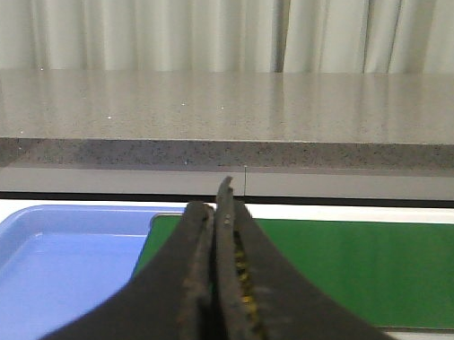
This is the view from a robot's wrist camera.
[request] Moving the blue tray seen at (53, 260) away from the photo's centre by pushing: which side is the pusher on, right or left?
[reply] Right
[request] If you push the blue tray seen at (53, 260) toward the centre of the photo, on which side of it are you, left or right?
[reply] Left
